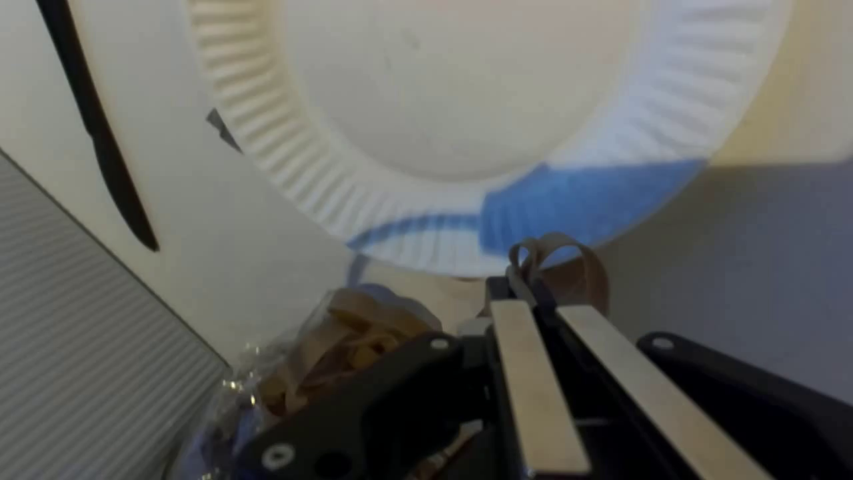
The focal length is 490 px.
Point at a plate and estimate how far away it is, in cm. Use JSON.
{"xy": [463, 125], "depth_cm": 20.8}
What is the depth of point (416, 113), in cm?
21.2
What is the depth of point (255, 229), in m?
0.276
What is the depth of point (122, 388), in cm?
28.2
